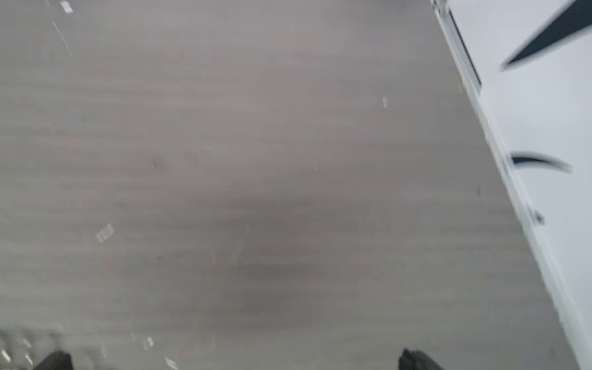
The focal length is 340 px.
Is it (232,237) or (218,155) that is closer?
(232,237)

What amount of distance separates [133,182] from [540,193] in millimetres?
393

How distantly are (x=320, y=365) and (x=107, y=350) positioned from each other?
0.130 metres

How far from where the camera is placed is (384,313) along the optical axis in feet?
0.822

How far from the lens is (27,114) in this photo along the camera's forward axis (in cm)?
22.8

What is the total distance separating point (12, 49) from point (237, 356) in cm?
29.0

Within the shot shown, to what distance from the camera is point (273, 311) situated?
227mm

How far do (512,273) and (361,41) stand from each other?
0.239 metres

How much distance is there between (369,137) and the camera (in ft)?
1.036

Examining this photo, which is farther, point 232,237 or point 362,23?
point 362,23

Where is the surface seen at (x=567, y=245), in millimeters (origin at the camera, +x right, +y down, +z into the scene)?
(247, 52, 367)

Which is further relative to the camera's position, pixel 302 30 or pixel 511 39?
pixel 511 39

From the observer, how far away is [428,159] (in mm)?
324

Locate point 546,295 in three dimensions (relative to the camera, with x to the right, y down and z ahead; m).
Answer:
(0.184, 0.078, 0.296)

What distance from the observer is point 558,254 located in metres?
0.374

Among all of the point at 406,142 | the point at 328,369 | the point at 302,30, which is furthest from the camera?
the point at 302,30

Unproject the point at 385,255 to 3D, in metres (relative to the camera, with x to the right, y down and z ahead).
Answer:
(0.063, 0.049, 0.270)

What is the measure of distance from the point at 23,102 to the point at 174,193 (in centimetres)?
13.9

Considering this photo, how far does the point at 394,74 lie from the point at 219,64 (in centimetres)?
17.7

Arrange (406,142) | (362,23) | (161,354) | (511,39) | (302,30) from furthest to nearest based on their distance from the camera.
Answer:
(511,39)
(362,23)
(302,30)
(406,142)
(161,354)

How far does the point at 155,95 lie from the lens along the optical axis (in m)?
0.269

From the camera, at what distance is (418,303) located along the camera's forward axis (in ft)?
0.857

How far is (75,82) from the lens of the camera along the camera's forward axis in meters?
0.252
